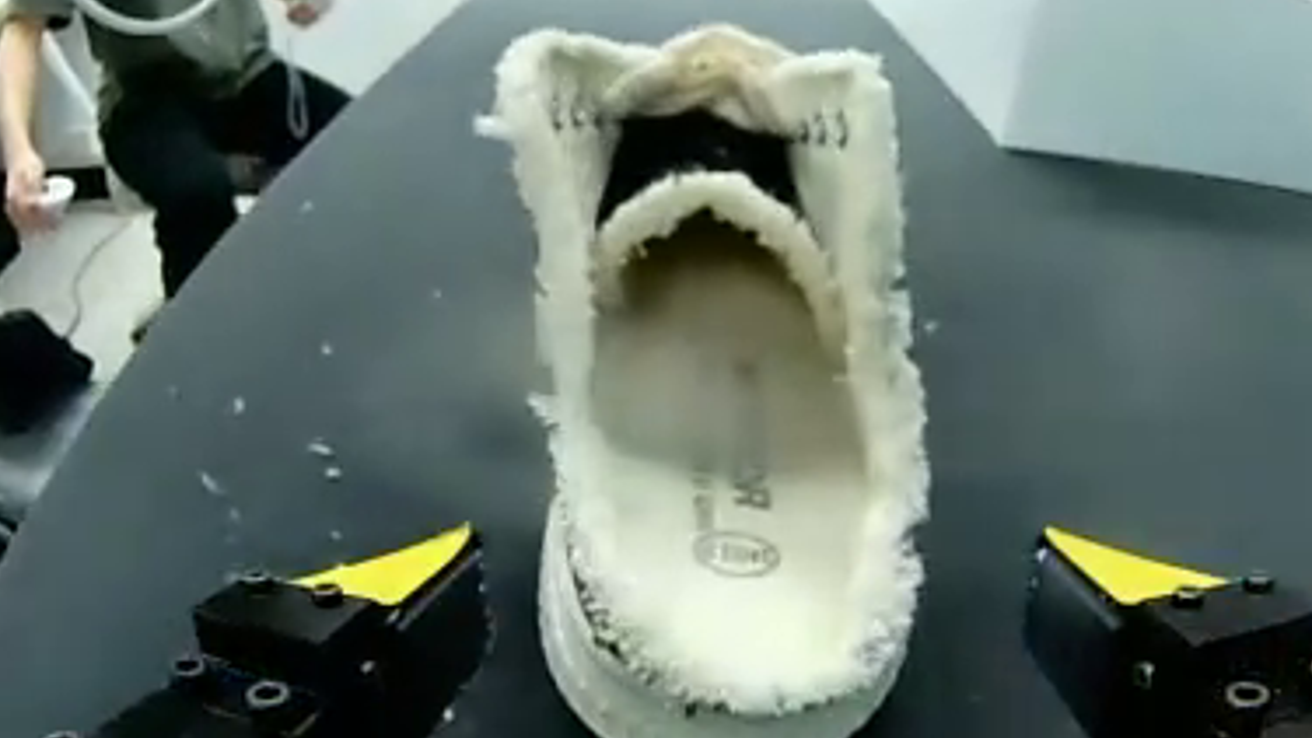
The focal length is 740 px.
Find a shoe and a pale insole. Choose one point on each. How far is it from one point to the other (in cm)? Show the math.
Shoe: pixel (711, 183), depth ≈ 15.9 cm
Pale insole: pixel (718, 400), depth ≈ 17.2 cm
Offset across the image ≈ 4.9 cm
Depth offset = 17.2 - 15.9 = 1.3 cm
Distance = √(offset across the image² + depth offset²) = √(4.9² + 1.3²) = 5.1 cm
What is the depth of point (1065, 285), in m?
0.289
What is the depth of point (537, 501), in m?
0.175
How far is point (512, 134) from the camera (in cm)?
14.0
